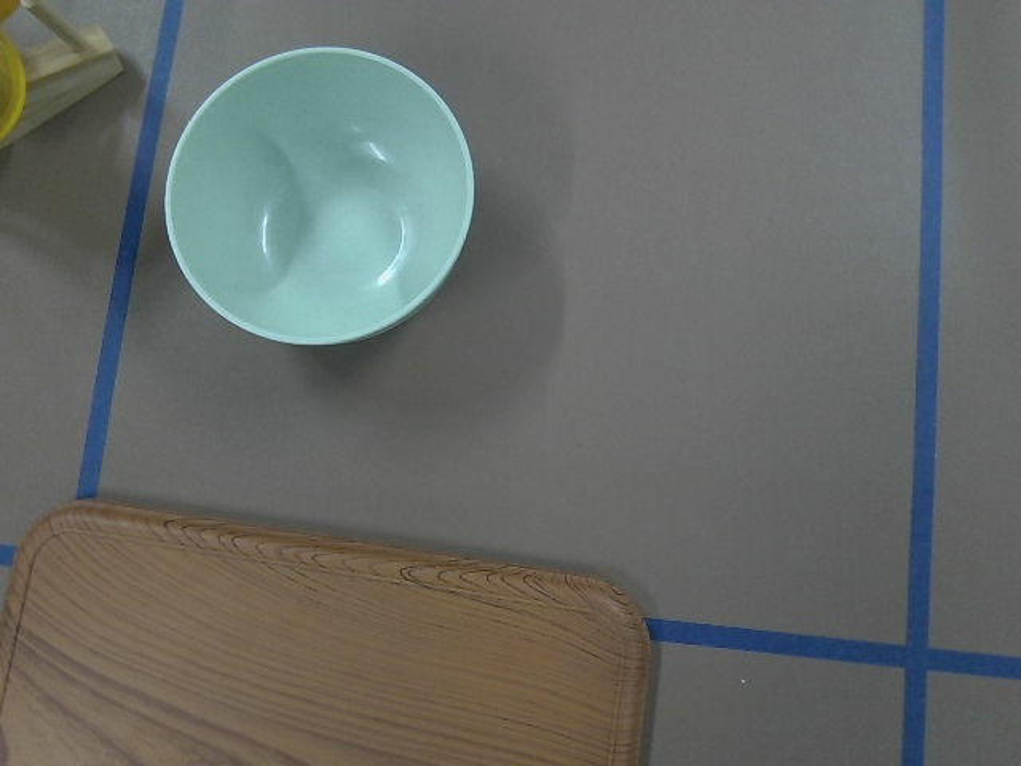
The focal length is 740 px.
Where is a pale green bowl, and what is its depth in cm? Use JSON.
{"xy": [321, 182], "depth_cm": 37.2}
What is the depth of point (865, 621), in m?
0.339
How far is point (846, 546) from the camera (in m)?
0.345
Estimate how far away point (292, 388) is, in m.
0.367
